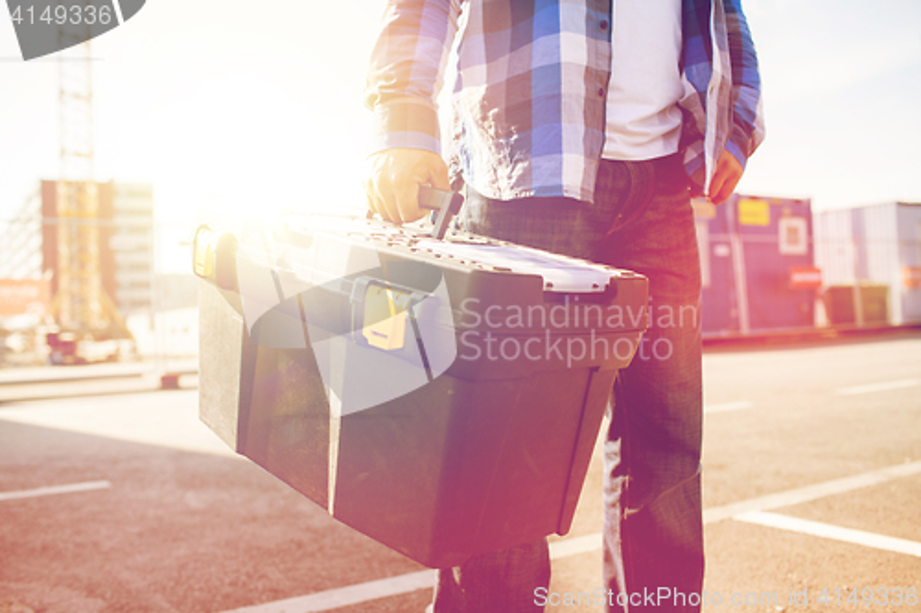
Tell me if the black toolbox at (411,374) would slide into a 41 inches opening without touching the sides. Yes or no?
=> yes
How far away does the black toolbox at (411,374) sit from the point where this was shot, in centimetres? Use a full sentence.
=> The black toolbox at (411,374) has a depth from the camera of 108.6 centimetres.
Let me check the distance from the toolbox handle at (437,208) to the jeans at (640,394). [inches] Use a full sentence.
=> The distance from the toolbox handle at (437,208) to the jeans at (640,394) is 23.0 inches.
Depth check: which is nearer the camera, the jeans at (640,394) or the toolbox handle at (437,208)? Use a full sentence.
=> Between the jeans at (640,394) and the toolbox handle at (437,208), the one closer to the camera is the toolbox handle.
